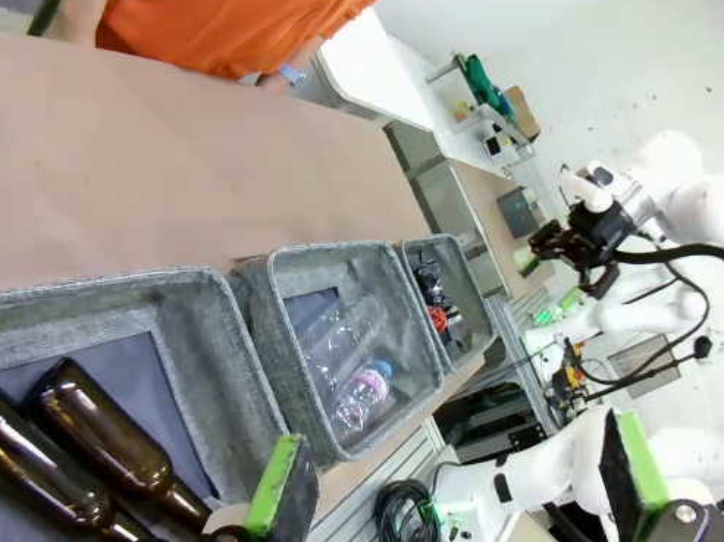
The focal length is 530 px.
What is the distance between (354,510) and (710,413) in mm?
3271

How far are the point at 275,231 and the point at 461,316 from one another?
0.47 m

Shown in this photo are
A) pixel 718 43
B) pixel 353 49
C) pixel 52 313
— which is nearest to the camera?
pixel 52 313

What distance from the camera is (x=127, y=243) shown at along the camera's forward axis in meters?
0.49

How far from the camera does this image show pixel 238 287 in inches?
20.65

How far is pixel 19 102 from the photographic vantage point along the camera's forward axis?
432 millimetres

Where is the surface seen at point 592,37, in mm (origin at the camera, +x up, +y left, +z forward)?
(1541, -1499, 3032)

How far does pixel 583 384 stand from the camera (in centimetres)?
218.2

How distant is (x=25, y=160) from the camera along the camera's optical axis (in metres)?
0.42

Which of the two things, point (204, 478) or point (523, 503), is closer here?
point (204, 478)

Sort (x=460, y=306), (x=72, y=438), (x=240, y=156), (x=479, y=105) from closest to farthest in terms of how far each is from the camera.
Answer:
1. (x=72, y=438)
2. (x=240, y=156)
3. (x=460, y=306)
4. (x=479, y=105)

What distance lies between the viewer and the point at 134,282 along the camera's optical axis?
0.39 metres

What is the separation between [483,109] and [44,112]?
1984 millimetres

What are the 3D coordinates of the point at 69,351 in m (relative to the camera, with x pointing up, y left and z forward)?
(-0.063, 0.236, 0.382)

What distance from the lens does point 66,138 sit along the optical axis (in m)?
0.47

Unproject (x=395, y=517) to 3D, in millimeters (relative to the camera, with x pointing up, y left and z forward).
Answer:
(-425, -58, 850)

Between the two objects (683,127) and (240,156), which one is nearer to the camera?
(240,156)

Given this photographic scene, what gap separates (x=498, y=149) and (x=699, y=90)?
4.885ft

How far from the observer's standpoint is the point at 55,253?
0.41 m

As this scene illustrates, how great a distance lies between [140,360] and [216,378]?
0.233ft

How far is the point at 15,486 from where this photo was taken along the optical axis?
10.60 inches

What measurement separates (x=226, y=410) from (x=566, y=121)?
3254 millimetres

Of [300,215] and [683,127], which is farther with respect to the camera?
[683,127]
